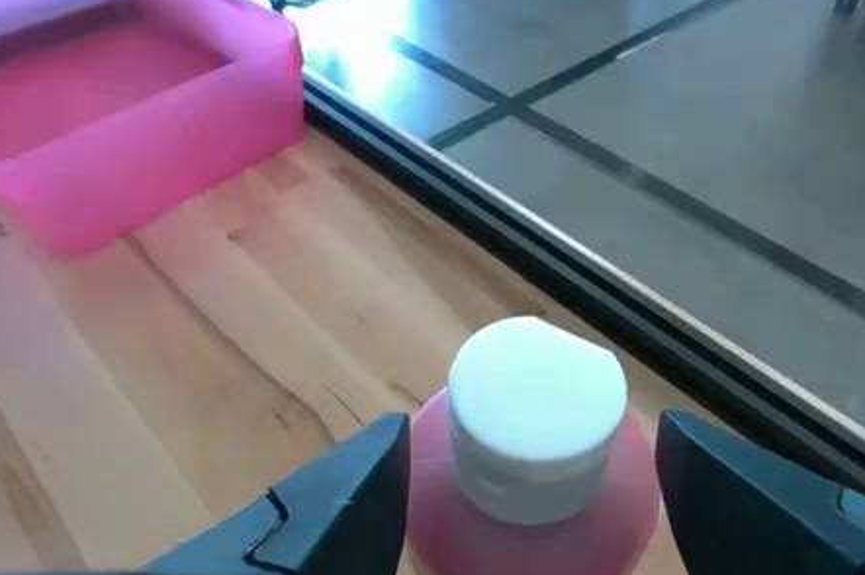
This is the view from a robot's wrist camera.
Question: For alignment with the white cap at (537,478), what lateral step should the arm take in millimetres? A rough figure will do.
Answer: I need to move sideways to line up with the white cap at (537,478), and the move is 3 mm left.

